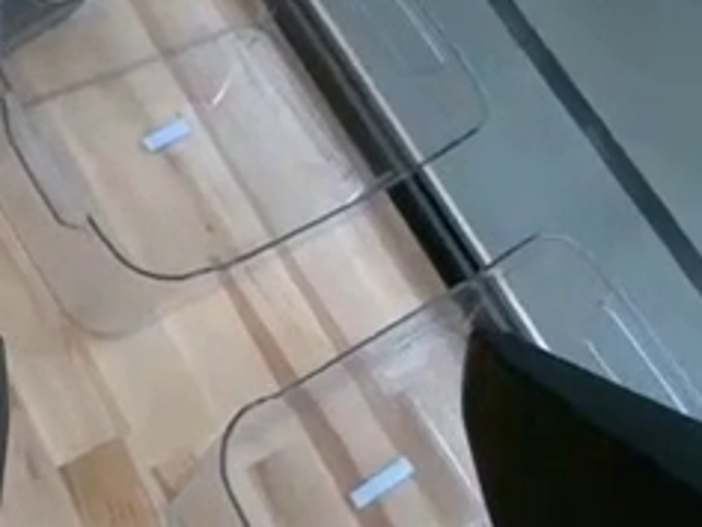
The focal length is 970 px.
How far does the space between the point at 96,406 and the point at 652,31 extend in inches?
87.88

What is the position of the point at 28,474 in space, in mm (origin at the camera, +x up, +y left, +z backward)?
(-105, 159, -461)

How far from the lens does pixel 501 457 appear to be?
0.103m

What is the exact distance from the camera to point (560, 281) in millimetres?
612

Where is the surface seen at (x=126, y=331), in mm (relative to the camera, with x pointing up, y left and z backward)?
(-38, 123, -520)

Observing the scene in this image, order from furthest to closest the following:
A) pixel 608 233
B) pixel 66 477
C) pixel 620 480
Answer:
1. pixel 608 233
2. pixel 66 477
3. pixel 620 480

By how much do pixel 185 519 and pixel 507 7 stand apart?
6.398 feet

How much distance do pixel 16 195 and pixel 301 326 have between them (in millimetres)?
182

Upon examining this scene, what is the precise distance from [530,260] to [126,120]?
0.850 feet

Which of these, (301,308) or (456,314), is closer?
(301,308)

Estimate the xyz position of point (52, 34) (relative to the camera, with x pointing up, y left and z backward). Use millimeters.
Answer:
(143, 186, -576)

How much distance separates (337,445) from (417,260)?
5.57 inches

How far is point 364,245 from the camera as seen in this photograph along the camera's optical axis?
2.045ft

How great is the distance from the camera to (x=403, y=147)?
64.9 cm

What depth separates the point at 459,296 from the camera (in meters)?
0.634

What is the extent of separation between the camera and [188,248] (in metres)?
0.561

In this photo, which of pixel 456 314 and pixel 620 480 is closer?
pixel 620 480

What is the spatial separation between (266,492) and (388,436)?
0.086 meters

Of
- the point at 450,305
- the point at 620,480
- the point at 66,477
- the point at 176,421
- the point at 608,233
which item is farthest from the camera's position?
the point at 608,233

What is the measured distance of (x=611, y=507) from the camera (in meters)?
0.085

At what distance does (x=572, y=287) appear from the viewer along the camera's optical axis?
608 millimetres

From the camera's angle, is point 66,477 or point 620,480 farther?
point 66,477

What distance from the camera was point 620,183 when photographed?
85.32 inches
